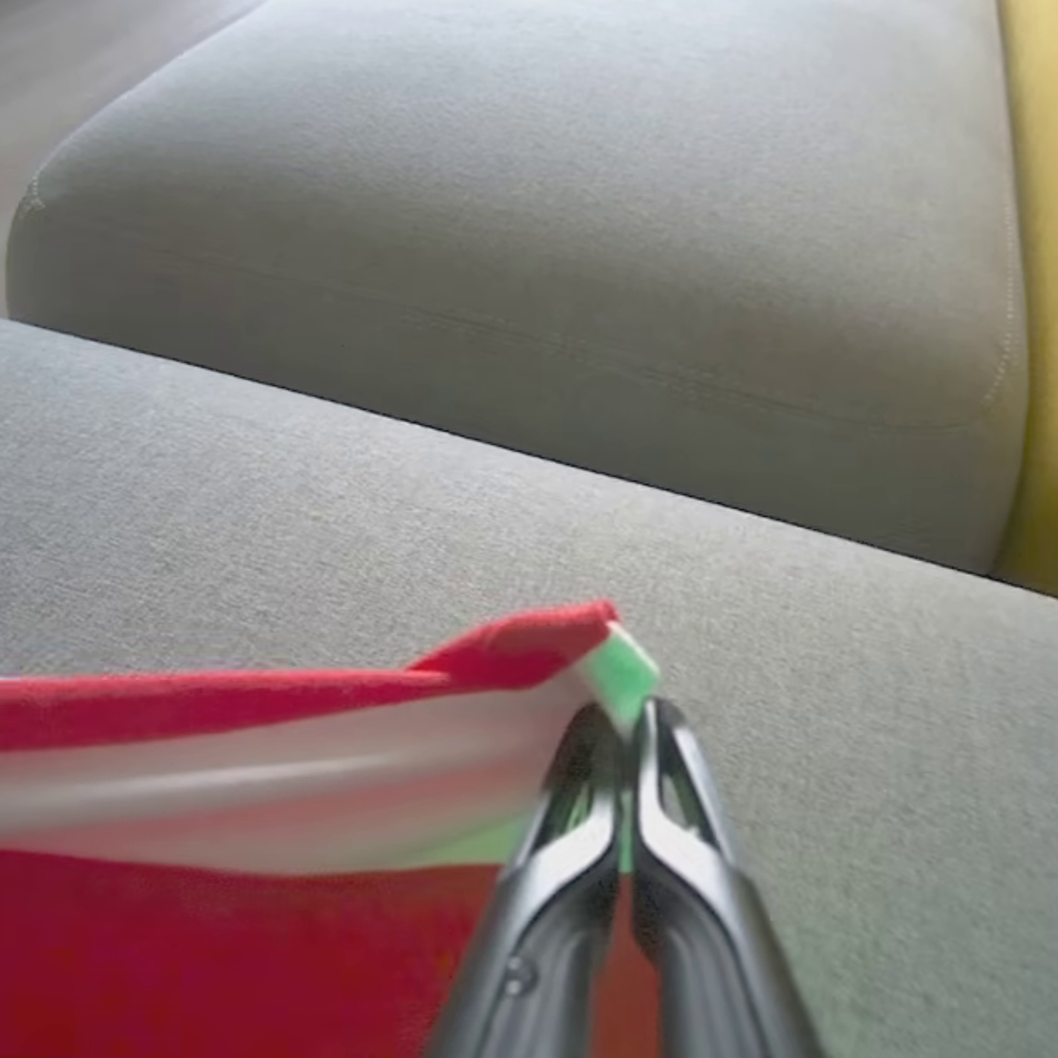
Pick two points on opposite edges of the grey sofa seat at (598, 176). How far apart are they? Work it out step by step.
True size ≈ 48.0 cm
Edge pixels: (172, 64), (1020, 288)
Apparent size = √((1020 − 172)² + (288 − 64)²) = 877 px
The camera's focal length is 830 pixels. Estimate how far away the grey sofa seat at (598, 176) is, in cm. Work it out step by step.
Distance from the camera = focal length × true size / apparent size = 830 × 48.0 / 877 = 45.4 cm
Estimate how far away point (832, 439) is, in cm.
39.5
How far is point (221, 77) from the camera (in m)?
0.444
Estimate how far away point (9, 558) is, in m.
0.239
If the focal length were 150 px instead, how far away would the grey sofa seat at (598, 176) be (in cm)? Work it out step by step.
Distance from the camera = focal length × true size / apparent size = 150 × 48.0 / 877 = 8.2 cm
